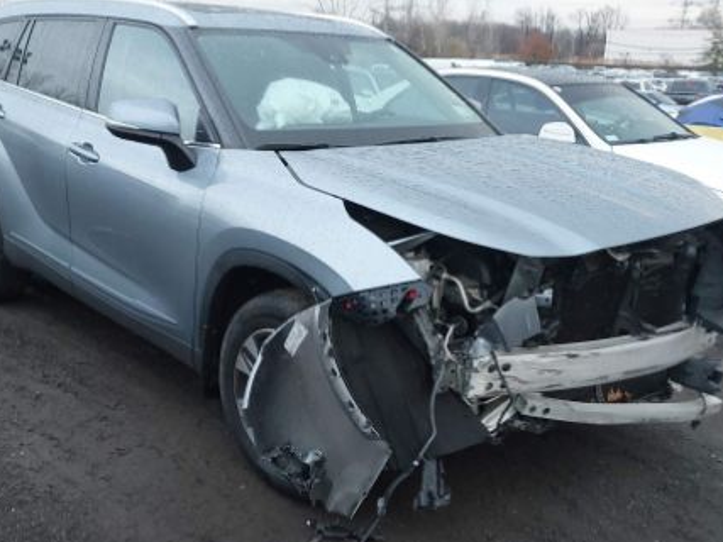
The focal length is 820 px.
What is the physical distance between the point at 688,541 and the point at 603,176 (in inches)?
60.2

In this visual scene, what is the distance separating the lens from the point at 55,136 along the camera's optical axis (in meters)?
4.33

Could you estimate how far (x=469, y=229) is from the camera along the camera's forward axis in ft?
9.40

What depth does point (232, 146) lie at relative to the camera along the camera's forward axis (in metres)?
3.47

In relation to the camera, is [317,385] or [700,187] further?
[700,187]

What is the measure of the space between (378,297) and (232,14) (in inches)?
83.5

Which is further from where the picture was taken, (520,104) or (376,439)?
(520,104)

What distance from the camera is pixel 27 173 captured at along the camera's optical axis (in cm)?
459

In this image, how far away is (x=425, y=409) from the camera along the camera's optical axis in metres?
2.94

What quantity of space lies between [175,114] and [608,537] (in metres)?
2.45

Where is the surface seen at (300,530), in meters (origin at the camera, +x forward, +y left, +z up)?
(3.15, 0.24, -1.01)

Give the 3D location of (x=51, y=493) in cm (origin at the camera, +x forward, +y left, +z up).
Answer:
(330, 127, -92)

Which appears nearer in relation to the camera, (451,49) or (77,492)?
(77,492)

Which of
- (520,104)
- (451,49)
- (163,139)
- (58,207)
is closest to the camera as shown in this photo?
(163,139)

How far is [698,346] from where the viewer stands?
11.8 feet

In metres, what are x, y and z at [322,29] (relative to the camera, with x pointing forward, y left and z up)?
(4.44, 0.21, 1.29)

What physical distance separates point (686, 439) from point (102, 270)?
3.07 m

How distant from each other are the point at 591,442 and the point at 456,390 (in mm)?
1466

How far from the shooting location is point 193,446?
3.75m

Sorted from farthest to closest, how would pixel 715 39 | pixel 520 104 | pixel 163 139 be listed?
1. pixel 715 39
2. pixel 520 104
3. pixel 163 139

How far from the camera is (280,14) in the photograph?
4.44 m

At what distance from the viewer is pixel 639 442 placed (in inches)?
163

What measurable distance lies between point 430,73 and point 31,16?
2.43m
